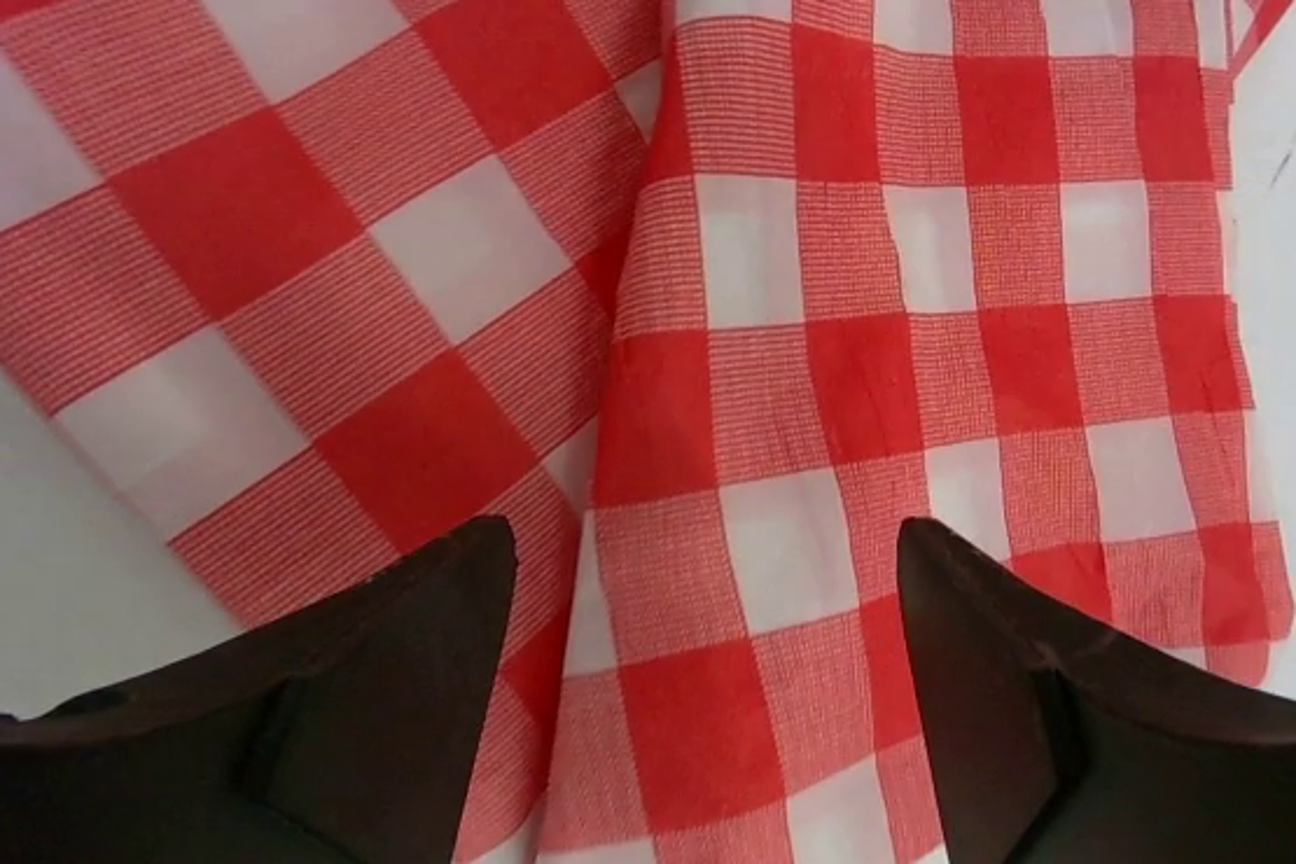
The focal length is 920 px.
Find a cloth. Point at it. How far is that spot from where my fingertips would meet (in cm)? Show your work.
Where the fingertips would meet: pixel (717, 537), depth ≈ 14.9 cm
Cloth: pixel (708, 220), depth ≈ 18.7 cm
Ahead = object depth - fingertip depth = 18.7 - 14.9 = 3.8 cm
Right of the fingertips ≈ -0.3 cm
Down from the fingertips ≈ -6.1 cm
Total distance = sqrt(ahead^2 + right^2 + down^2) = sqrt(3.8^2 + (-0.3)^2 + (-6.1)^2) = 7.2 cm
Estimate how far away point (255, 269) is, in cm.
17.1
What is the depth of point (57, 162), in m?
0.162
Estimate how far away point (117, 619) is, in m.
0.167
